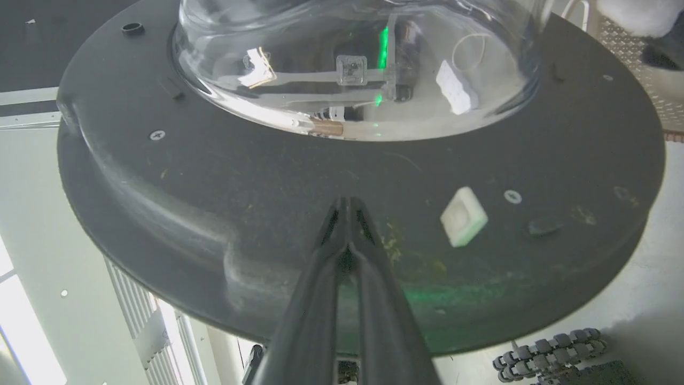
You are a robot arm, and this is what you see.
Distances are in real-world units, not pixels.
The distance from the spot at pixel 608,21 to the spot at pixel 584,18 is thirty-eight millimetres.
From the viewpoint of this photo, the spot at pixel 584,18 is three hundred forty-eight millimetres away.
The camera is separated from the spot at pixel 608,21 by three hundred eighteen millimetres.
